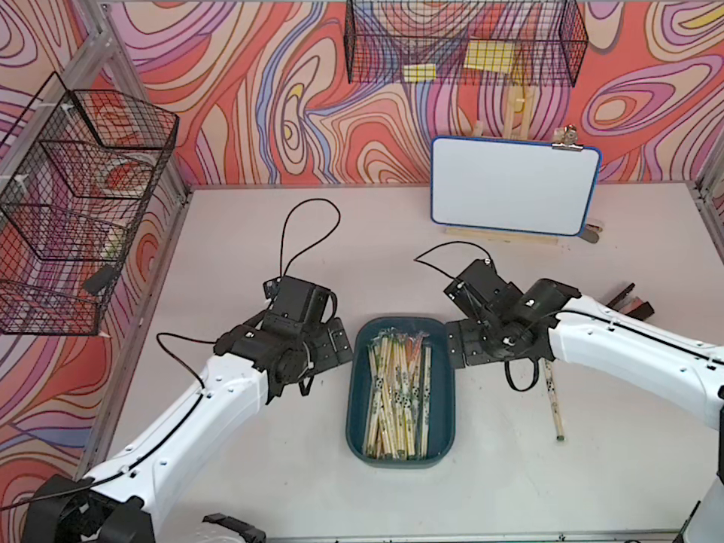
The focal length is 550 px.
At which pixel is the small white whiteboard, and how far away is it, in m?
(524, 185), 0.999 m
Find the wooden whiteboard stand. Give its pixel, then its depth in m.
(517, 114), 0.936 m
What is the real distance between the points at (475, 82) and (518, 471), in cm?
70.5
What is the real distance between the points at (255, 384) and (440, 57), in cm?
71.6
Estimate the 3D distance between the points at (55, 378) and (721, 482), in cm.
90.3
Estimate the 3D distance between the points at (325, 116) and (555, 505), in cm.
82.0
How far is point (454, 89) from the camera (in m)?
1.091
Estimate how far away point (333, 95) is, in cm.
110.1
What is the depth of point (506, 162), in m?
0.972
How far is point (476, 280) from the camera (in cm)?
66.8
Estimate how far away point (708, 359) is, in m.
0.489
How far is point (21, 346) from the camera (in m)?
0.785
